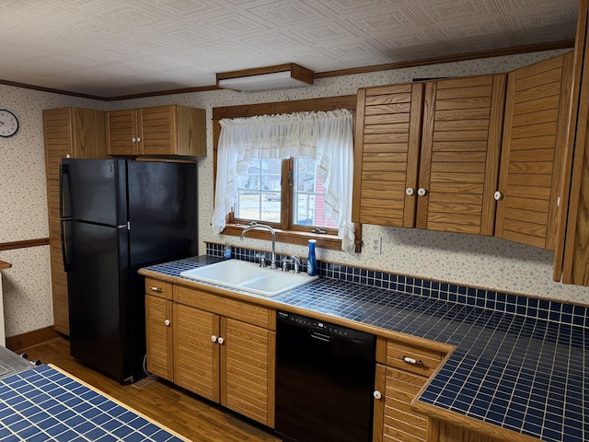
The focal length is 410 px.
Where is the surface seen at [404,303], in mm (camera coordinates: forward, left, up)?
(2385, -637, -477)

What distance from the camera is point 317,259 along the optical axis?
293 cm

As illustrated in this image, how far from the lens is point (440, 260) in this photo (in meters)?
2.46

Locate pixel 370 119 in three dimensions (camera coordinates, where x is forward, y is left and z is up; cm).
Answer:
(227, -42, 56)

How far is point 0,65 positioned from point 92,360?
7.40ft

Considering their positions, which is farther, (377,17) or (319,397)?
(319,397)

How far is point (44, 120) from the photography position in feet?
11.9

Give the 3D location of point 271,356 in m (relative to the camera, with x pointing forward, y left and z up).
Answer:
(2.43, 0.13, -0.80)

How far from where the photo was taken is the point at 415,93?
83.0 inches

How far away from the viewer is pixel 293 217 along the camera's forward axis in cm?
313

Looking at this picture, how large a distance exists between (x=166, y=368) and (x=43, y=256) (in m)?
1.70

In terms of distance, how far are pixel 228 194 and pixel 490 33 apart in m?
2.11

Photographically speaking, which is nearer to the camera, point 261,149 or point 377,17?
point 377,17

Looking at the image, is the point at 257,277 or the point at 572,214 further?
the point at 257,277

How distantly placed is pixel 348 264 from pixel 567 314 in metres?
1.26

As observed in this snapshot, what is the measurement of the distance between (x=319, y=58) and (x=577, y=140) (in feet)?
5.23

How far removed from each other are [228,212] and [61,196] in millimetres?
1323

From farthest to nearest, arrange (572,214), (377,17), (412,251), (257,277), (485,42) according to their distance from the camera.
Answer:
(257,277)
(412,251)
(485,42)
(377,17)
(572,214)

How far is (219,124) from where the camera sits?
3348 millimetres

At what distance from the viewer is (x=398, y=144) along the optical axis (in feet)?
7.19

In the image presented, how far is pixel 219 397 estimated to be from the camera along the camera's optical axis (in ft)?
8.96

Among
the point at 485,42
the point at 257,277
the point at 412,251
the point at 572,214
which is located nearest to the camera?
the point at 572,214

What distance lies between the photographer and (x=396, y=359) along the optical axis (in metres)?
1.97
